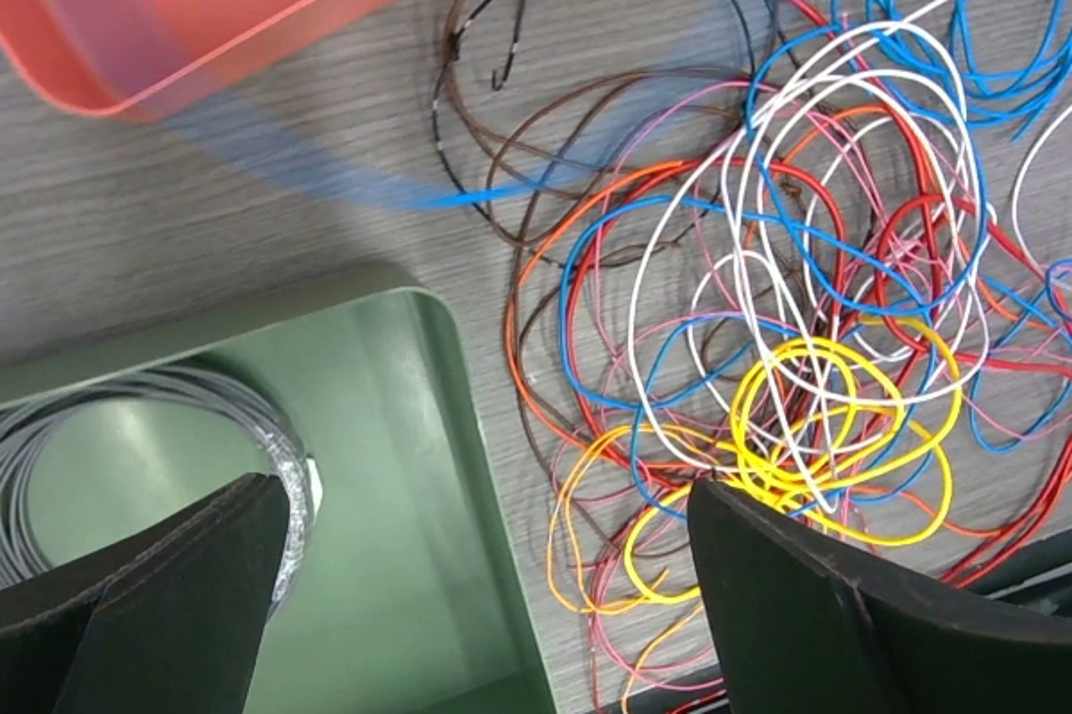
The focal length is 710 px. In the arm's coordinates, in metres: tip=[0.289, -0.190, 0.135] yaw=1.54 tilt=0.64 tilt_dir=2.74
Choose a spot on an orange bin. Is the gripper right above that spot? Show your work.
Orange bin: pixel (131, 43)
Spot straight below the gripper: (404, 365)
Offset right in the picture ≈ -0.078 m
Offset up in the picture ≈ 0.104 m
Picture right, in the arm's axes = (cos(yaw), sin(yaw)) = (cos(1.54), sin(1.54)) = (0.031, 1.000)
Picture up, in the arm's axes = (-sin(yaw), cos(yaw)) = (-1.000, 0.031)
Move = offset right × picture right + offset up × picture up = -0.078 × (0.031, 1.000) + 0.104 × (-1.000, 0.031) = (-0.106, -0.075) m
Target = tip + move = (0.289, -0.190) + (-0.106, -0.075) = (0.183, -0.265) m
Distance to move = √((-0.106)² + (-0.075)²) = 0.130 m
Lined up (within 0.02 m)? 0.130 ≥ 0.02, so no
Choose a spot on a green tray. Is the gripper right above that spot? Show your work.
Green tray: pixel (401, 709)
Spot straight below the gripper: (404, 365)
Offset right in the picture ≈ -0.006 m
Offset up in the picture ≈ -0.155 m
Picture right, in the arm's axes = (cos(yaw), sin(yaw)) = (cos(1.54), sin(1.54)) = (0.031, 1.000)
Picture up, in the arm's axes = (-sin(yaw), cos(yaw)) = (-1.000, 0.031)
Move = offset right × picture right + offset up × picture up = -0.006 × (0.031, 1.000) + (-0.155) × (-1.000, 0.031) = (0.155, -0.011) m
Target = tip + move = (0.289, -0.190) + (0.155, -0.011) = (0.444, -0.201) m
Distance to move = √(0.155² + (-0.011)²) = 0.155 m
Lined up (within 0.02 m)? 0.155 ≥ 0.02, so no
